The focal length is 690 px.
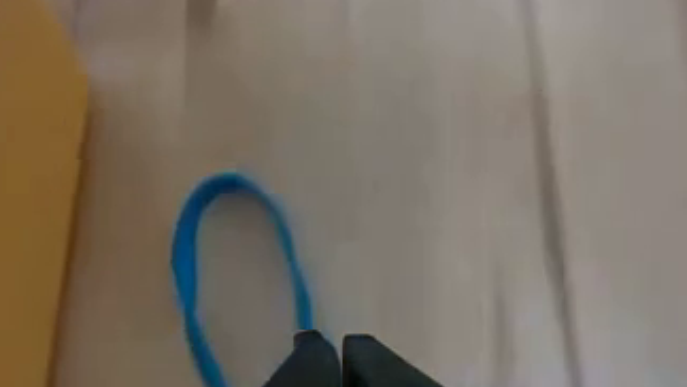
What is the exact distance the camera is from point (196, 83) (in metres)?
0.176

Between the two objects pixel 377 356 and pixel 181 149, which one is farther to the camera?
pixel 181 149

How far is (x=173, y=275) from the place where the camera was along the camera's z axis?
157mm

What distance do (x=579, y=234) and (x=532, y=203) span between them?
1.2 cm

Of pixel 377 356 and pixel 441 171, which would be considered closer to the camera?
pixel 377 356

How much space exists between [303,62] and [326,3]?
18 mm

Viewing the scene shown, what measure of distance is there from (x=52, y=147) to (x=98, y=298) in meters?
0.037

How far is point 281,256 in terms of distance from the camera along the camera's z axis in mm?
156

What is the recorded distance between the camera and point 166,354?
150 millimetres

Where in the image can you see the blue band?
[239, 298]

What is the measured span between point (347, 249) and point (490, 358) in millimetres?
38

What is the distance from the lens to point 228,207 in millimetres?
162

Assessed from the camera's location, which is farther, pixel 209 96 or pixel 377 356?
pixel 209 96

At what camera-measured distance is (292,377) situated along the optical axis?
0.087 metres

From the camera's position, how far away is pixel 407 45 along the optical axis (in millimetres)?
173

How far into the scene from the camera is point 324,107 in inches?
6.67

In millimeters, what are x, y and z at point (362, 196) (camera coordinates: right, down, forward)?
(4, 1, 160)

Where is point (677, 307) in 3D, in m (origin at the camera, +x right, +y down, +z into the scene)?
(0.067, 0.023, 0.145)
